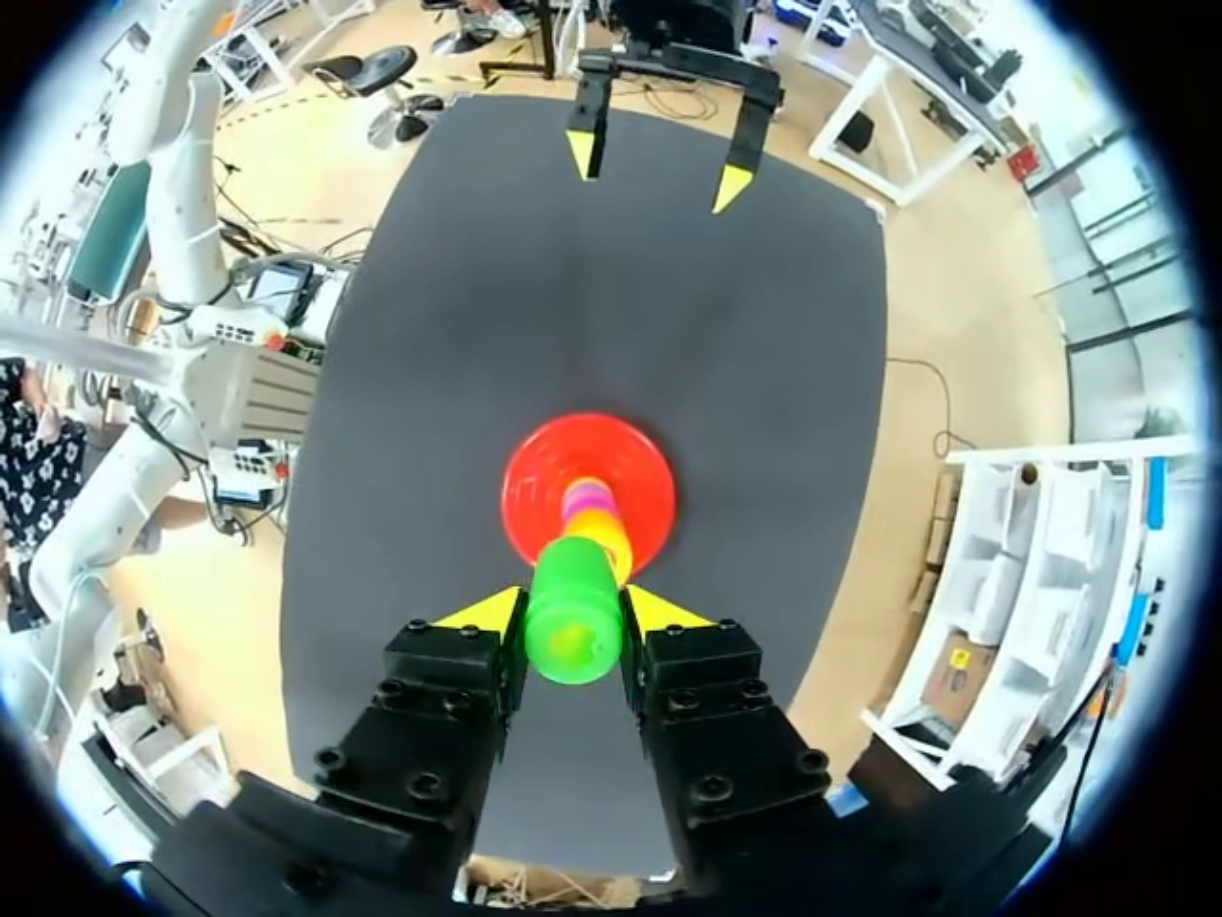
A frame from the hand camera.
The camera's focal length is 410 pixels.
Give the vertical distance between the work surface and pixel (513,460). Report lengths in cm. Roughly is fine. 2 centimetres
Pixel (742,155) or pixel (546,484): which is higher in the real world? pixel (742,155)
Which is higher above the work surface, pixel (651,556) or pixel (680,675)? pixel (680,675)
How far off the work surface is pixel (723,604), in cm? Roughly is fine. 0 centimetres
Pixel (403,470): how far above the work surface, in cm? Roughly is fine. 0 centimetres
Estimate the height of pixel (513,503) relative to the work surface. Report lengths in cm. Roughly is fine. 2 centimetres
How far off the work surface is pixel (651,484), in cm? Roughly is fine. 2 centimetres
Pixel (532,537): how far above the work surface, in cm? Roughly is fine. 2 centimetres
